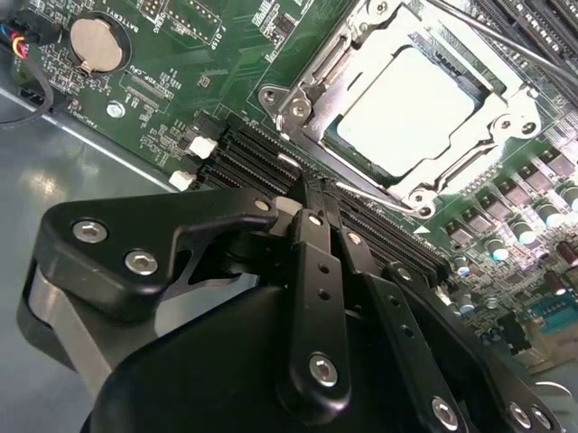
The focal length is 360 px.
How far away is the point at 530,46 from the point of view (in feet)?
0.426

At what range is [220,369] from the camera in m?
0.062

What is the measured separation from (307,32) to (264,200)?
2.70 inches

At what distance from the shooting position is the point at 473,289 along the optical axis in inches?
8.15

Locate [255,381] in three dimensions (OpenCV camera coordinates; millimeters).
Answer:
(-6, 29, 63)

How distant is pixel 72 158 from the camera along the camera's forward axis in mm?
153

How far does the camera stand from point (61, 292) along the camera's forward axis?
68 millimetres

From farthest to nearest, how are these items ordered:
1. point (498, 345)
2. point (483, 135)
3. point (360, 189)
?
1. point (498, 345)
2. point (360, 189)
3. point (483, 135)

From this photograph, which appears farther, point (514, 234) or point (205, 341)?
point (514, 234)

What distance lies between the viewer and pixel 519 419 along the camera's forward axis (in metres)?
0.075

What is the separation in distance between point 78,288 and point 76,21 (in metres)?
0.117

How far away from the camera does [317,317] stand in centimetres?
7.4

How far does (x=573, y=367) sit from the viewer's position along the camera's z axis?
191 mm

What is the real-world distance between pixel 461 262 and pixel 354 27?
0.431ft

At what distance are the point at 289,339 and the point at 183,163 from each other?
10.7 centimetres

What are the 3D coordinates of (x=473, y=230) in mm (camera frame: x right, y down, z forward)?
(94, 8, 180)

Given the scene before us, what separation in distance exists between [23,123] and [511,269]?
0.798 feet

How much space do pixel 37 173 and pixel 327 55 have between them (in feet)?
0.434

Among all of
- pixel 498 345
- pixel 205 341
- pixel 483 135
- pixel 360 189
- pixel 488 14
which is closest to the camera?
pixel 205 341

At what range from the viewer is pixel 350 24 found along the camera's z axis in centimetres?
12.7

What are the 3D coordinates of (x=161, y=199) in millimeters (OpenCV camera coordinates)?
(-32, -4, 90)

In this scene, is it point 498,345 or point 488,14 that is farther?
point 498,345
